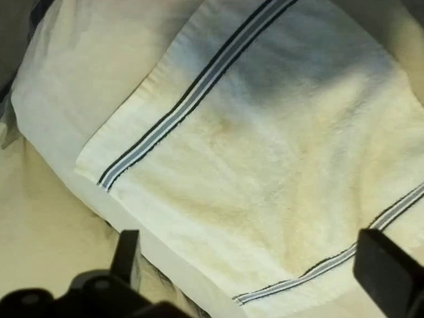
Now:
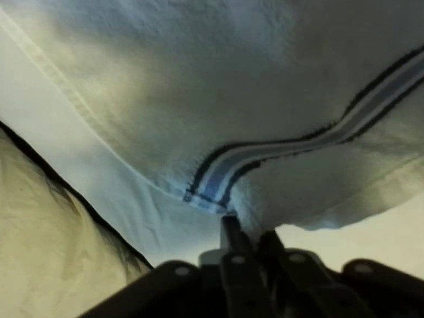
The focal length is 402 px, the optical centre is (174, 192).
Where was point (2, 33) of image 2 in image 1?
[146, 229]
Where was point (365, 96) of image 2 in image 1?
[313, 271]
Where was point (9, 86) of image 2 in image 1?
[146, 243]
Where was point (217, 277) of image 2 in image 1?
on the gripper
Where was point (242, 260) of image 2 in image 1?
on the gripper
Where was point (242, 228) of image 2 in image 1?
on the gripper
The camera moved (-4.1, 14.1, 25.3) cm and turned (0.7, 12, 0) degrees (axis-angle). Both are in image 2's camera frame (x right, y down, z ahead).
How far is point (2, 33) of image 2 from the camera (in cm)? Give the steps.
Same point in image 1: (146, 229)
Lens distortion: small
Without the rotation = (146, 229) rotated by (-0.7, -12, 0) degrees = (59, 235)
Parallax in y = 235 - 33 = 202 px
Pixels from centre = 235 - 192 = 43 px
Depth = (focal length * move down - pixels from centre * move ahead) / parallax = (402 * 14.1 - 43 * 25.3) / 202 = (5668.2 - 1087.9) / 202 = 4580.3 / 202 = 22.7 cm
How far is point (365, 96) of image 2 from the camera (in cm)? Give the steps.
Same point in image 1: (313, 271)
Lens distortion: small
Without the rotation = (313, 271) rotated by (-0.7, -12, 0) degrees = (224, 272)
Parallax in y = 272 - 96 = 176 px
Pixels from centre = 272 - 192 = 80 px
Depth = (focal length * move down - pixels from centre * move ahead) / parallax = (402 * 14.1 - 80 * 25.3) / 176 = (5668.2 - 2024) / 176 = 3644.2 / 176 = 20.7 cm
